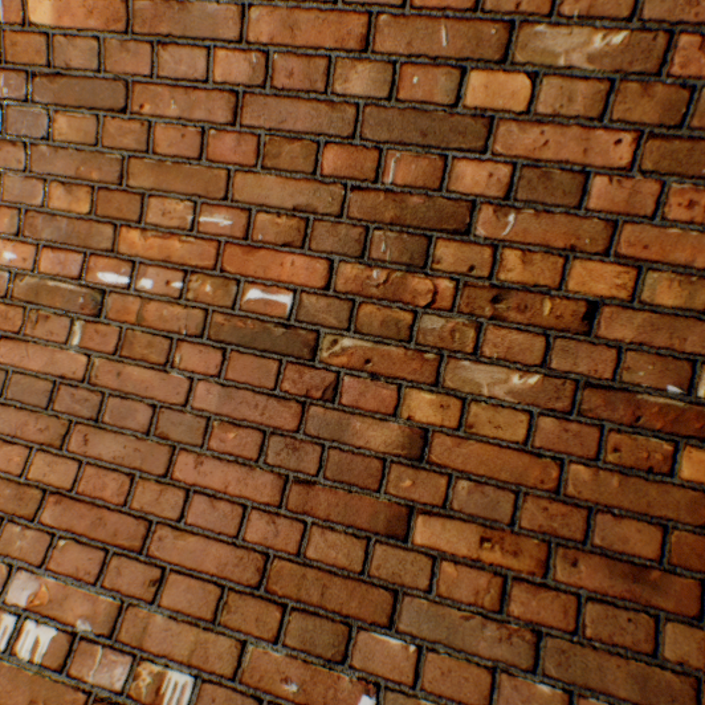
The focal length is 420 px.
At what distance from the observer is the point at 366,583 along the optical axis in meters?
0.97

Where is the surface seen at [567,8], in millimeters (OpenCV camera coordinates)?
(449, -720, 905)

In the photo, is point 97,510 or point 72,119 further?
point 72,119

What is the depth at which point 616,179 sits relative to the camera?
958 mm

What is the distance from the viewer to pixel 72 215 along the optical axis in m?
1.19

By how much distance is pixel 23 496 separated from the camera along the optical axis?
3.60ft

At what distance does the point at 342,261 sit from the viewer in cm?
108

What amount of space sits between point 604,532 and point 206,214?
4.06 ft

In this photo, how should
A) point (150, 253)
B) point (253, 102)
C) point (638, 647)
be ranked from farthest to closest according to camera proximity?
1. point (150, 253)
2. point (253, 102)
3. point (638, 647)

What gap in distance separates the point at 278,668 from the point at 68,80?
1578mm

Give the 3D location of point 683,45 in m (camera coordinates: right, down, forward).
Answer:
(0.67, -0.63, 0.89)

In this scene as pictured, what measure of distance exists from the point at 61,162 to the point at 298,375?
2.99 ft

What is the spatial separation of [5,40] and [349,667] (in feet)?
5.98

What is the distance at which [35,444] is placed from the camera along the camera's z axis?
1132mm

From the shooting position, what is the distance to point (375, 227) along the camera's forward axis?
1.06m

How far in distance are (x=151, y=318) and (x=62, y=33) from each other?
784 mm

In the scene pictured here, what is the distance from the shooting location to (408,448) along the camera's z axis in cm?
103

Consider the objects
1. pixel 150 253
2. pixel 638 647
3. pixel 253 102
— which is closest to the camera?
pixel 638 647

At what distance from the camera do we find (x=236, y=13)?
1.03 m

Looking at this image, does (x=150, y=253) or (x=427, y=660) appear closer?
(x=427, y=660)

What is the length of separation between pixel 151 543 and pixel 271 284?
72 centimetres

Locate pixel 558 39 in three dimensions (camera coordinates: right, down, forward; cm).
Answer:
(44, -67, 92)

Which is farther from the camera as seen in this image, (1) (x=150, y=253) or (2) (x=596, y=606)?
(1) (x=150, y=253)
